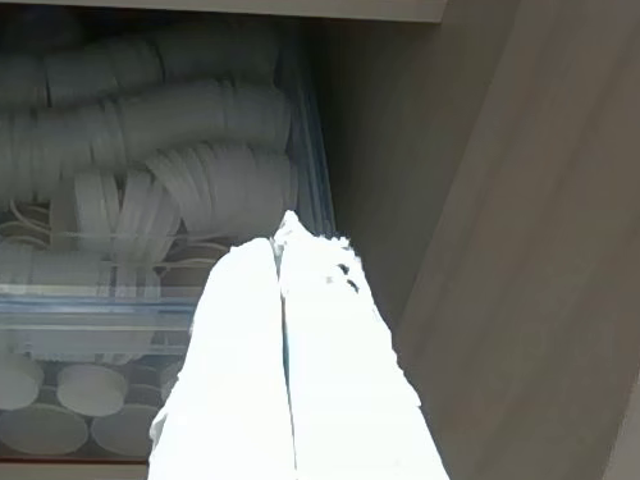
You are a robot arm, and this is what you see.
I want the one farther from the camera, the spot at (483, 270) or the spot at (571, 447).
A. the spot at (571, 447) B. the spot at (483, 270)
B

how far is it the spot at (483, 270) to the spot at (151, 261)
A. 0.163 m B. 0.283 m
B

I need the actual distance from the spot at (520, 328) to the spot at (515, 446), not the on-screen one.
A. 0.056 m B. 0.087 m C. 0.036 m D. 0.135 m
A

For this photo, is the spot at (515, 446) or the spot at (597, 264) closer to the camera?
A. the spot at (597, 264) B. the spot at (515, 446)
A

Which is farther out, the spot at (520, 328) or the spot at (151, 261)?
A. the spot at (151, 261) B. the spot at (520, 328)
A

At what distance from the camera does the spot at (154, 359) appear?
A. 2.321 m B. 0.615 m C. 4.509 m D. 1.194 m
B

